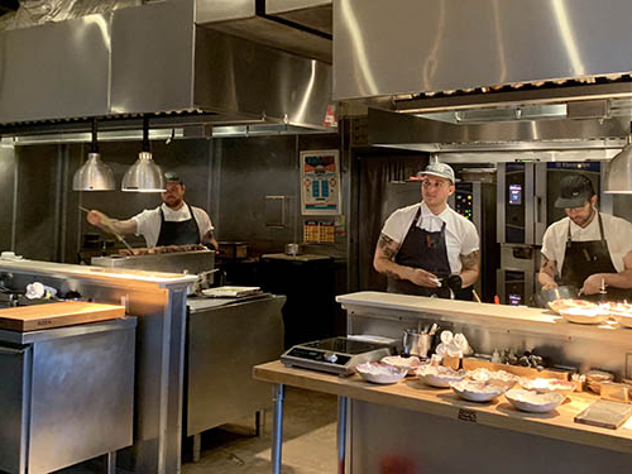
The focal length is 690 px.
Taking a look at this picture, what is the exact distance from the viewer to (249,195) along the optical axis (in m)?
8.03

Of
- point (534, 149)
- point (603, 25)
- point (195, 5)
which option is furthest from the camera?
point (534, 149)

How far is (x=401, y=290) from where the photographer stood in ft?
16.4

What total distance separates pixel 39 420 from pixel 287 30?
2456 millimetres

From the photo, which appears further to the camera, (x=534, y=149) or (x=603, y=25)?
(x=534, y=149)

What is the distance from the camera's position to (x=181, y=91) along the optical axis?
147 inches

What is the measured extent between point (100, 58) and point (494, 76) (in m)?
2.45

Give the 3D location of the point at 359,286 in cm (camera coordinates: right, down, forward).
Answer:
(47, 53, 737)

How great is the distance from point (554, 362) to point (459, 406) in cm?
69

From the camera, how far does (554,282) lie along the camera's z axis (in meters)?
5.19

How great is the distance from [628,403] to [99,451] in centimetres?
274

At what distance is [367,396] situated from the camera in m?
2.85

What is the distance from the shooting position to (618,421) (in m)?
2.42

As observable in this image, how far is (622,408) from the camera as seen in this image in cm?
257

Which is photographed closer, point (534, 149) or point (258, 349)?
point (258, 349)

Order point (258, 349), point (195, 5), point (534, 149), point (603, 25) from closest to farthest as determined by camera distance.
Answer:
point (603, 25), point (195, 5), point (258, 349), point (534, 149)

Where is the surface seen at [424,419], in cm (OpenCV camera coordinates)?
(52, 88, 334)

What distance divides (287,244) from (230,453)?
3410mm

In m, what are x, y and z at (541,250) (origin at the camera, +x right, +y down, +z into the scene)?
(1.84, 0.11, 5.63)

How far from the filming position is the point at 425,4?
118 inches

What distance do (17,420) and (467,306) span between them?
7.68ft

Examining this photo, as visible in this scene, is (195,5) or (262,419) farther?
(262,419)

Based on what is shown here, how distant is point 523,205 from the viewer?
5826 millimetres
